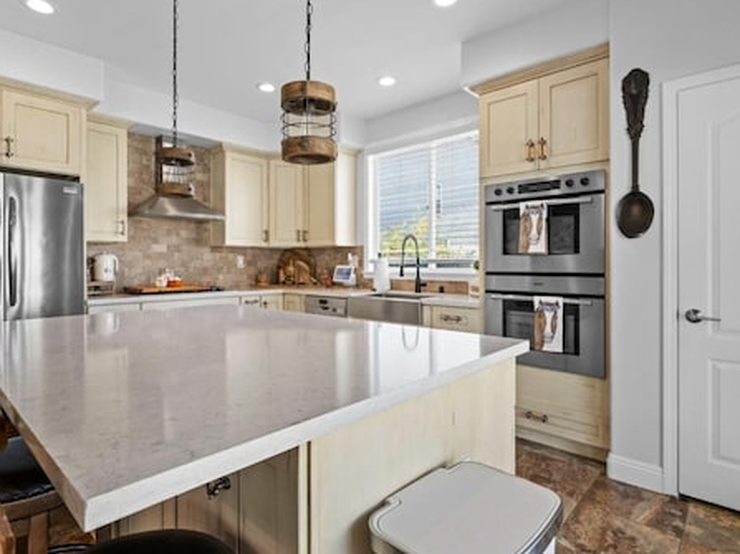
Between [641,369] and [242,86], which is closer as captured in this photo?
[641,369]

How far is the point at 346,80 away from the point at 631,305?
265 cm

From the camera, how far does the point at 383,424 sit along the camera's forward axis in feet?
3.34

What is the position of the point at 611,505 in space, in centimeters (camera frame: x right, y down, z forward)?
(114, 108, 225)

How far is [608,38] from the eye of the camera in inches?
97.5

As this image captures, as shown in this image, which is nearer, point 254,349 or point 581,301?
point 254,349

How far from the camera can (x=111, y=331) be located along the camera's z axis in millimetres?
1768

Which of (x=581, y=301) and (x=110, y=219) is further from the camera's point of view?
(x=110, y=219)

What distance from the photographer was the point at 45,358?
1.28 metres

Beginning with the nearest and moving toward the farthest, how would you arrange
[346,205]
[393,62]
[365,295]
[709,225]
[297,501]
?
[297,501] → [709,225] → [393,62] → [365,295] → [346,205]

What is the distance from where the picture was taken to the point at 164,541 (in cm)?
94

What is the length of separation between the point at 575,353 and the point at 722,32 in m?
1.75

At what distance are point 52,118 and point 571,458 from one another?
4048 millimetres

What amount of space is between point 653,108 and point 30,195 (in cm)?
367

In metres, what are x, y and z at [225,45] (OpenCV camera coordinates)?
(-0.99, -1.59, 3.10)

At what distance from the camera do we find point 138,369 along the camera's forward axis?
1.14 meters

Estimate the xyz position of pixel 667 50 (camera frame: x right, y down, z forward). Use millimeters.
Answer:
(1480, -1132, 2286)

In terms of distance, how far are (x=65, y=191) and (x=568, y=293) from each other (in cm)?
331

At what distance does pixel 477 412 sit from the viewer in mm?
1338

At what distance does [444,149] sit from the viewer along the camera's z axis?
166 inches

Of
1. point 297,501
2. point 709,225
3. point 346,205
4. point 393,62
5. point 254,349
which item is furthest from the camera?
point 346,205

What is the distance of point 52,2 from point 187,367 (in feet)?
8.63

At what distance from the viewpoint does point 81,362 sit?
4.00 ft
